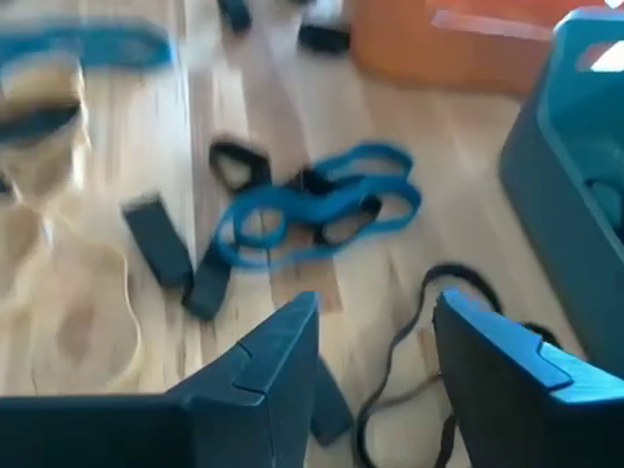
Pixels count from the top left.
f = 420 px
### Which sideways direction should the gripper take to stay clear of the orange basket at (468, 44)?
left

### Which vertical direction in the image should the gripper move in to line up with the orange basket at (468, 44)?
up

